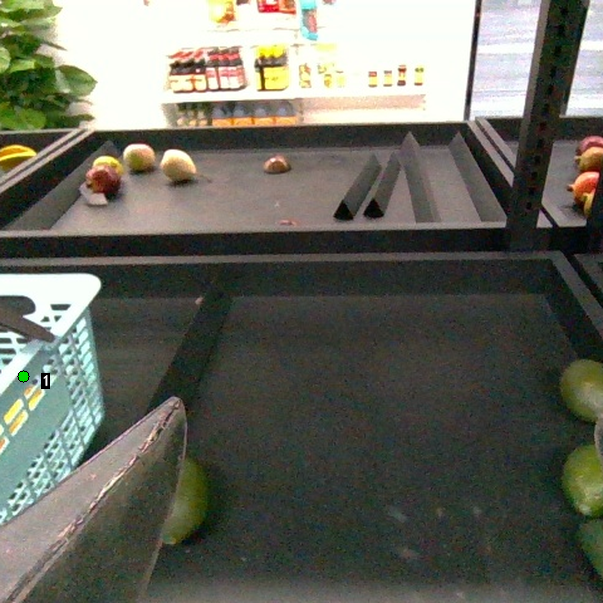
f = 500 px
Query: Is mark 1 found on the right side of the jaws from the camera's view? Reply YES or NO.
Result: NO.
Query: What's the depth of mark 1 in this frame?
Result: 43.6 cm.
